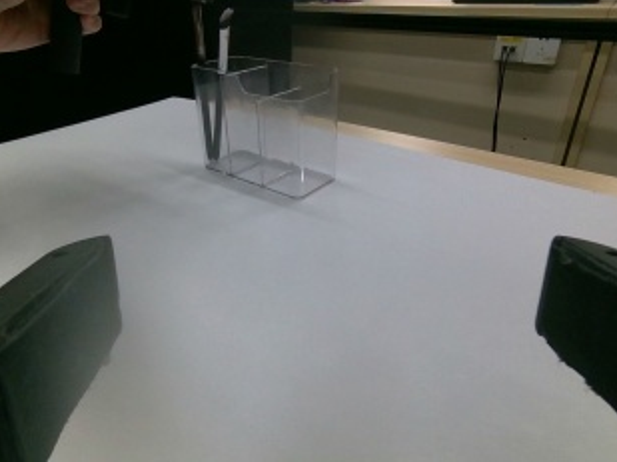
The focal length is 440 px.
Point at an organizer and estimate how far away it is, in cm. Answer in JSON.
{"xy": [264, 103], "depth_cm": 34.9}
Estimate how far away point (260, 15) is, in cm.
127.7
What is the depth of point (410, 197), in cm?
37.3
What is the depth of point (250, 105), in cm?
36.1
